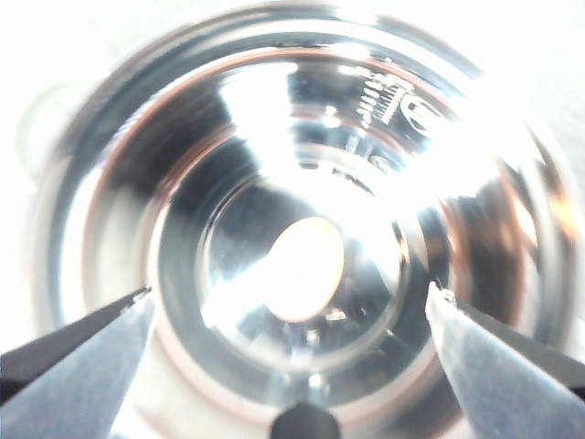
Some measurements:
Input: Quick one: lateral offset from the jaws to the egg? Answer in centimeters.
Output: right: 0.5 cm
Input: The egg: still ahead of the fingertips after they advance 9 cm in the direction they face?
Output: yes
